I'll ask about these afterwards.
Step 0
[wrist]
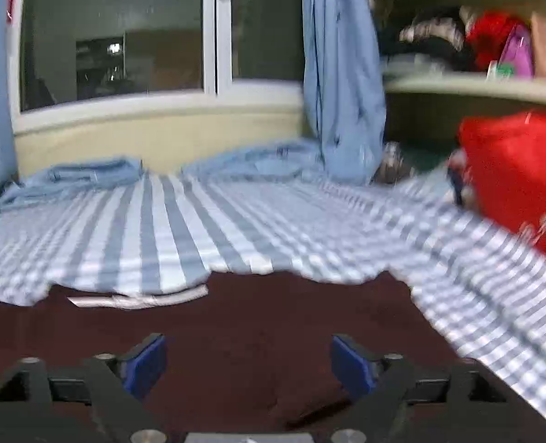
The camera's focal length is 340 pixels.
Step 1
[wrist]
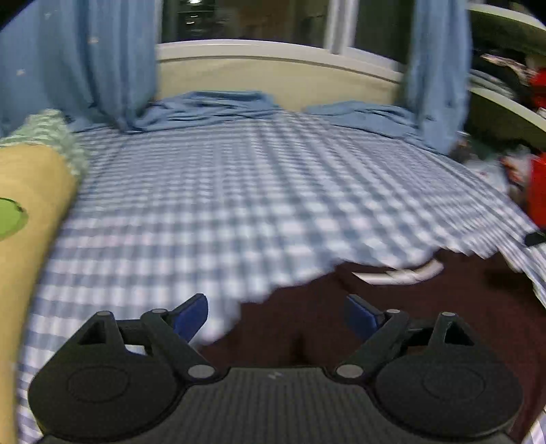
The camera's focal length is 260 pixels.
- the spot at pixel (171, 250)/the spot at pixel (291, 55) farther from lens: the spot at pixel (291, 55)
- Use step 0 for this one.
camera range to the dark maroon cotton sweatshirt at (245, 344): 11 in
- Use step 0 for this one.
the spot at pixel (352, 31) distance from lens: 42 in
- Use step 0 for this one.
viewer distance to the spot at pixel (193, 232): 24 in
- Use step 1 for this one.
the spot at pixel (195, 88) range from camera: 34 in
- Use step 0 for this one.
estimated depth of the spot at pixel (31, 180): 38 in
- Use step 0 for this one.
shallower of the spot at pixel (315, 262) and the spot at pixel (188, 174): the spot at pixel (315, 262)
